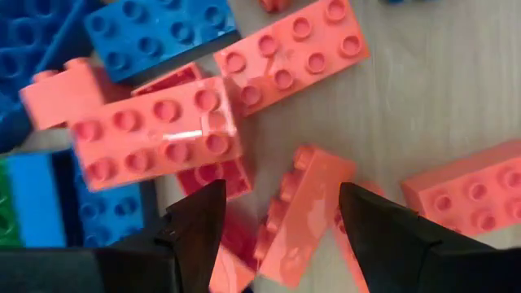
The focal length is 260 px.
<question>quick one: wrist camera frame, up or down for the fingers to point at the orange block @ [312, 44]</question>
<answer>That's a move up.</answer>
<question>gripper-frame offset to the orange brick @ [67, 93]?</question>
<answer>You'd move 9 centimeters to the left, 4 centimeters up and 2 centimeters forward.</answer>
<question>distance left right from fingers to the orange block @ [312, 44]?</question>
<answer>Around 1 centimeter to the right.</answer>
